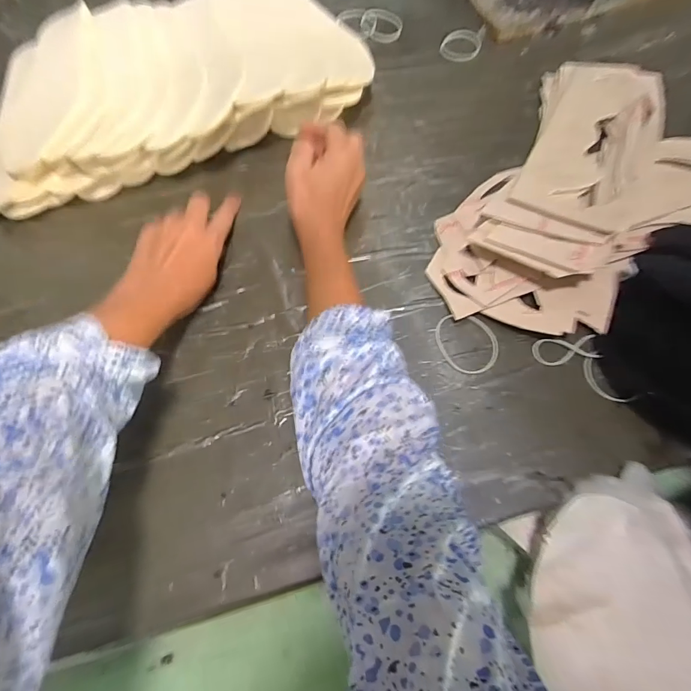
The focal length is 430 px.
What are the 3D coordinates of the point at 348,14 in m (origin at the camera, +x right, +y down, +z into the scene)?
(0.004, -0.436, 0.569)

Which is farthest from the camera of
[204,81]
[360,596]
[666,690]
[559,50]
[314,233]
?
[559,50]

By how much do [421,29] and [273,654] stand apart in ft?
2.308

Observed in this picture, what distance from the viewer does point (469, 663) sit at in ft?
0.615

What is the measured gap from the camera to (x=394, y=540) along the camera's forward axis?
0.725ft

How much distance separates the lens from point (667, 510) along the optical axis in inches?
11.55

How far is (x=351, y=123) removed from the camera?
0.495 meters

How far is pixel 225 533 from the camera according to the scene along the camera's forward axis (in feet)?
1.049

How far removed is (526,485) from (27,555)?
31.0cm

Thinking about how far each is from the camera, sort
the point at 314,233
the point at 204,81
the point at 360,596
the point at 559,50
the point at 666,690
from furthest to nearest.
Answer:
the point at 559,50
the point at 204,81
the point at 314,233
the point at 666,690
the point at 360,596

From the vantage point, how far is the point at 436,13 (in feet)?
1.877

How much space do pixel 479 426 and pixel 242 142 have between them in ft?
1.257

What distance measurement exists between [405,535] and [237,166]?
41.9 cm

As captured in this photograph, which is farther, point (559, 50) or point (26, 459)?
point (559, 50)

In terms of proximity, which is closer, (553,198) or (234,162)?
(553,198)

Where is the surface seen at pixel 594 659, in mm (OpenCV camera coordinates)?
(156, 197, 271)

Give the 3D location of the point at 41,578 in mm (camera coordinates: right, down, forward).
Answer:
(-142, 109, 202)

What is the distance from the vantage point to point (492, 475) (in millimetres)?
333

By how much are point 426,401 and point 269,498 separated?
0.468ft

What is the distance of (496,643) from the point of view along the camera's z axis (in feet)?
0.651

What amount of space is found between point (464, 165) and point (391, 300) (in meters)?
0.182

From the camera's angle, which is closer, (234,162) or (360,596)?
(360,596)

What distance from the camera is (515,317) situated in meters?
0.377
